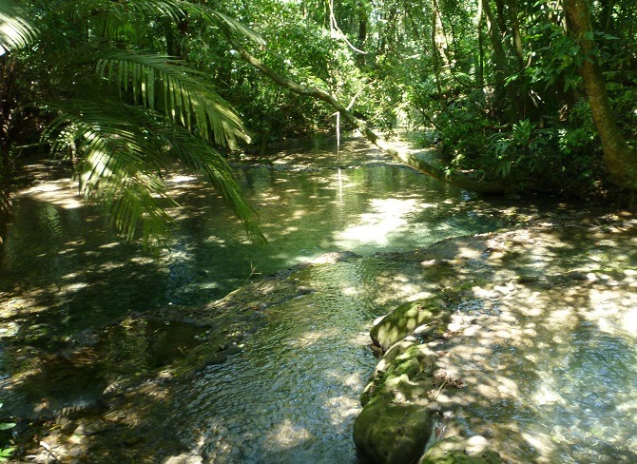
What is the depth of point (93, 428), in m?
3.912
